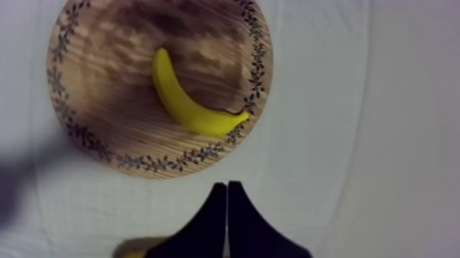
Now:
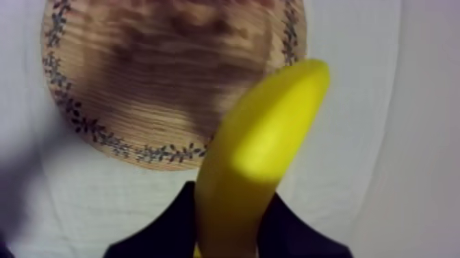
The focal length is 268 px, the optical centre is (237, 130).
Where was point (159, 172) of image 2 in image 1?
[136, 179]
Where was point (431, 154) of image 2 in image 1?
[396, 179]
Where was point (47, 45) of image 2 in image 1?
[52, 60]
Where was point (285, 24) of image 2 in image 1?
[254, 57]
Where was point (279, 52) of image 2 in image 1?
[247, 81]
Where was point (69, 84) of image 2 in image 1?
[67, 95]
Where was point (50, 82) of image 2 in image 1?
[52, 91]
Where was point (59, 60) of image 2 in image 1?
[61, 74]
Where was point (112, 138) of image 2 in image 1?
[99, 145]
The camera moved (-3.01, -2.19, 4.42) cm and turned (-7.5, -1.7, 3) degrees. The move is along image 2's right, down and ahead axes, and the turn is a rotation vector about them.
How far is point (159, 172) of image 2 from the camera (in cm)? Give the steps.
Match in image 1: (136, 179)
Lens distortion: too large to triangulate
Estimated depth ≈ 31.1 cm
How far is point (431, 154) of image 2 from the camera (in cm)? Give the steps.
Match in image 1: (396, 179)
Lens distortion: too large to triangulate
Estimated depth ≈ 35.5 cm
